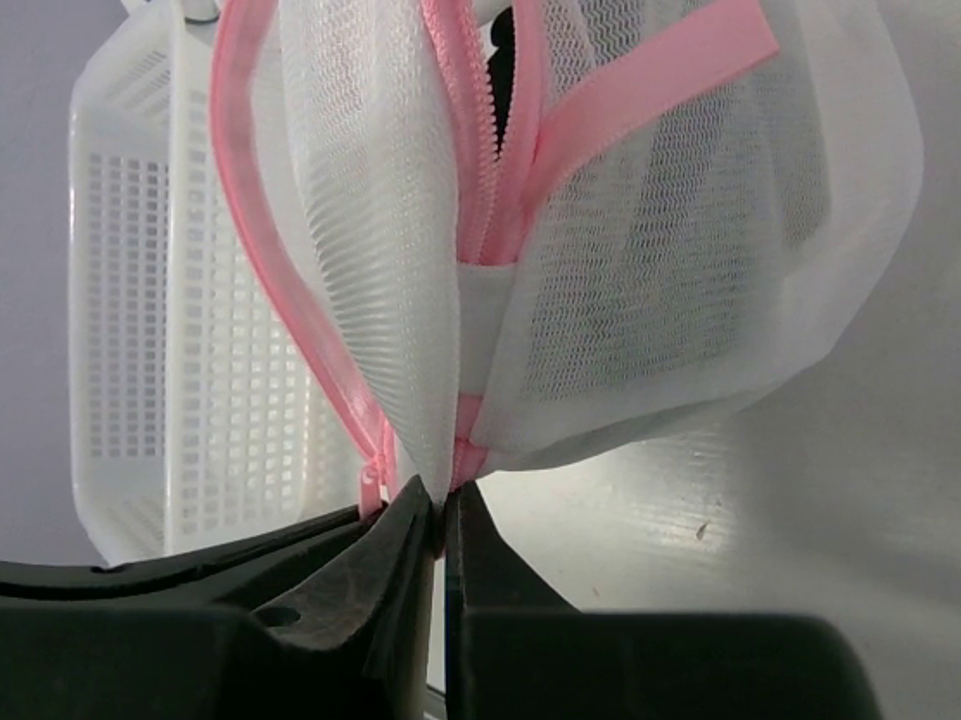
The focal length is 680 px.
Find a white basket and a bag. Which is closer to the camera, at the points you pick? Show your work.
White basket: at (208, 439), depth ≈ 38.9 cm
Bag: at (566, 292), depth ≈ 13.5 cm
Depths: 13.5 < 38.9
Closer to the camera: bag
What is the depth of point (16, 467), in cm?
61.0
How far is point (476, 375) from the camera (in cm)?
13.4
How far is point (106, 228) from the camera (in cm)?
55.0
